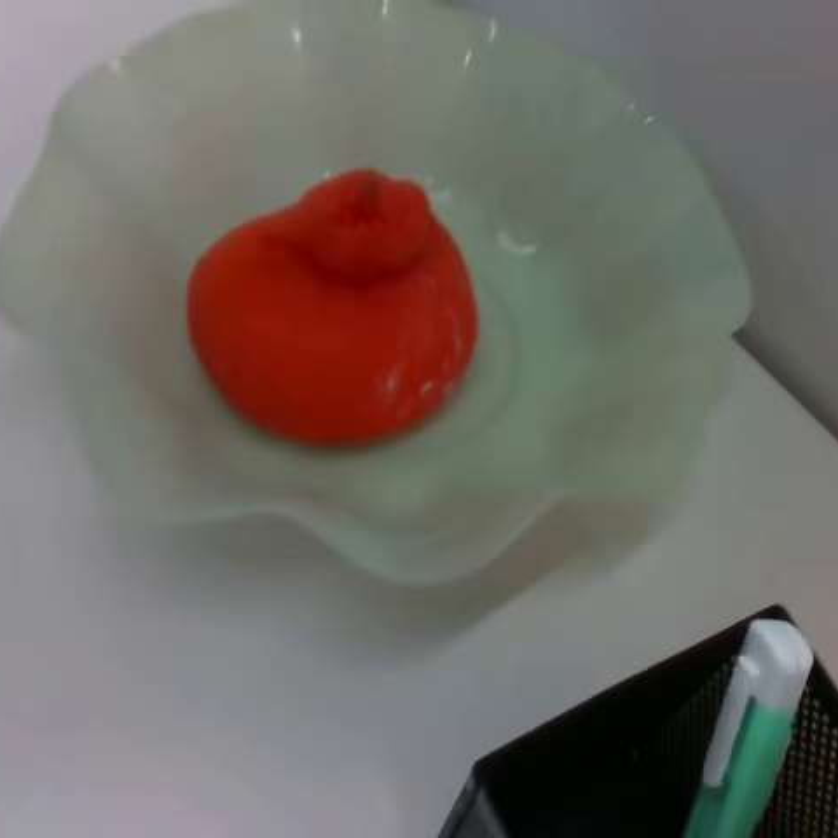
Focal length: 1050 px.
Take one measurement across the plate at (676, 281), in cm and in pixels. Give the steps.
Actual size ≈ 20.8 cm
Edge pixels: (24, 192), (723, 369)
Size in the image = √((723 − 24)² + (369 − 192)²) = 721 px
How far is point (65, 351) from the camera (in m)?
0.286
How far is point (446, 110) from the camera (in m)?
0.385
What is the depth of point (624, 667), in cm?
31.8
